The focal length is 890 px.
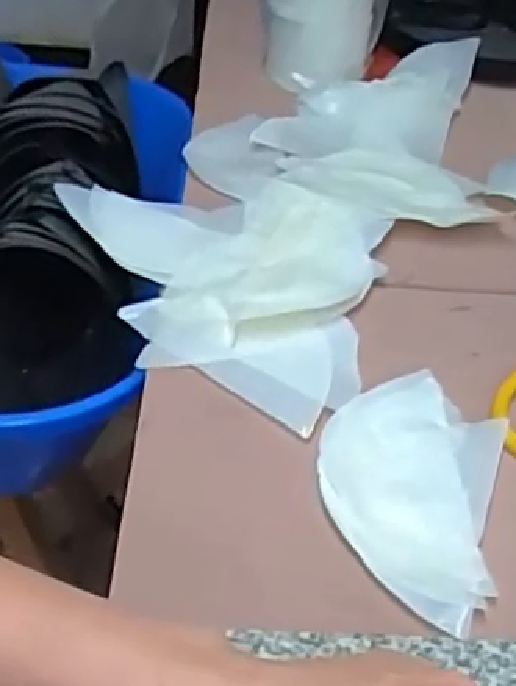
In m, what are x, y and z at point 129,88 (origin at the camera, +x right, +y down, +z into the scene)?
(-0.148, -0.296, 1.071)

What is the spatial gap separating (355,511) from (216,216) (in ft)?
0.929

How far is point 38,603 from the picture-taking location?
0.943ft

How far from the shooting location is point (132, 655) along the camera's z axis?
0.896ft

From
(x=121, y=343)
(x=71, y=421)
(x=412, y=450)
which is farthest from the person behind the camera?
(x=121, y=343)

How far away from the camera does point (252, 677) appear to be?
274mm

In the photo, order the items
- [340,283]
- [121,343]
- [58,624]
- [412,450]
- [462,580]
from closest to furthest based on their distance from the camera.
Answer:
[58,624] → [462,580] → [412,450] → [340,283] → [121,343]

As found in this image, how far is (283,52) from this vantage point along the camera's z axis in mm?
833

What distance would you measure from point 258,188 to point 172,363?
0.191 m

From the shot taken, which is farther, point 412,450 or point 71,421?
point 71,421

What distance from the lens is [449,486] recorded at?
44.3 centimetres

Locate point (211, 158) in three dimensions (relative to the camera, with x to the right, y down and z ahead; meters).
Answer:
(-0.034, -0.141, 0.697)

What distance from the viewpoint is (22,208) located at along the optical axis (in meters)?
0.870

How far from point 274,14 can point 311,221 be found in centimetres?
28.6

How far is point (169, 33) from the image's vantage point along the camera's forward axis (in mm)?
1267

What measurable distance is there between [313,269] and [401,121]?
9.83 inches

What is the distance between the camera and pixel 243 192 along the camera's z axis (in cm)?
65.0

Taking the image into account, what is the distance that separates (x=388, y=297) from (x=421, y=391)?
9.9cm

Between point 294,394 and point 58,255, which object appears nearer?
point 294,394

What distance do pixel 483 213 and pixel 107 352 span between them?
33.2 centimetres

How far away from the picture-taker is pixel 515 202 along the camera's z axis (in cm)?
63.3

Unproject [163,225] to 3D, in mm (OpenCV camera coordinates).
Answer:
(-63, -80, 620)

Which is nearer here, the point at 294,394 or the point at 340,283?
the point at 294,394
